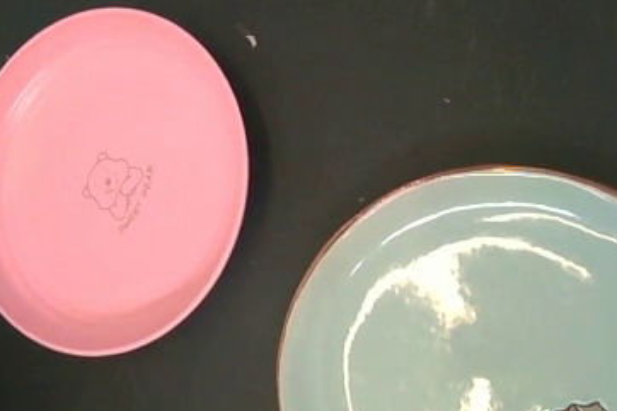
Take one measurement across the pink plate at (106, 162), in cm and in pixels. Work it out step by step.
Actual span ≈ 19.9 cm
Opposite edges: (103, 9), (103, 353)
Span in the image = 353 - 9 = 344 px
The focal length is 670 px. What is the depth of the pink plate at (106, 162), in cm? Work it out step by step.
Distance from the camera = focal length × actual span / span in the image = 670 × 19.9 / 344 = 38.8 cm
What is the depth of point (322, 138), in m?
0.35
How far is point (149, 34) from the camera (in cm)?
37.9
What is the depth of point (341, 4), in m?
0.35
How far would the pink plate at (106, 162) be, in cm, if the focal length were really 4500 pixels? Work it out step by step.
Distance from the camera = focal length × actual span / span in the image = 4500 × 19.9 / 344 = 260.3 cm
